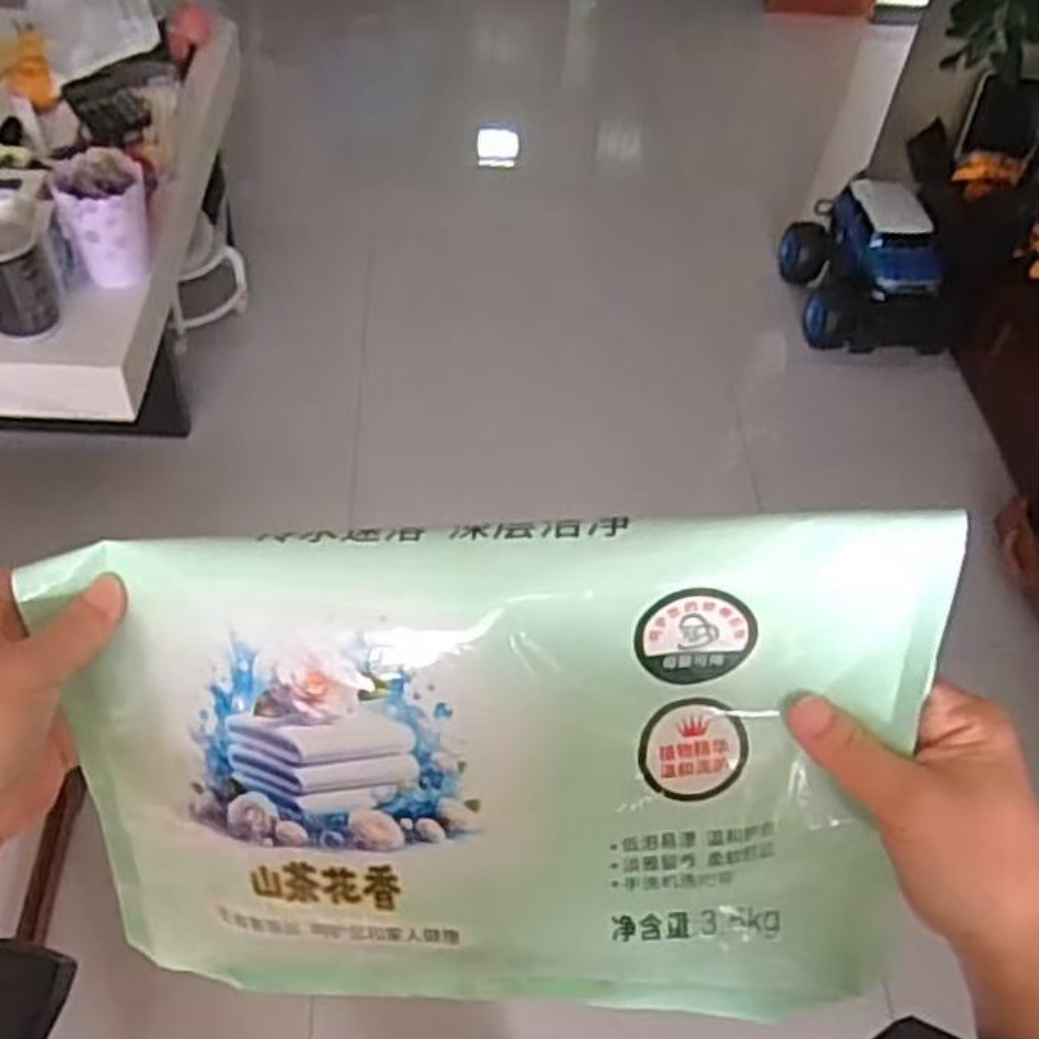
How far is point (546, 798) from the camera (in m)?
0.376
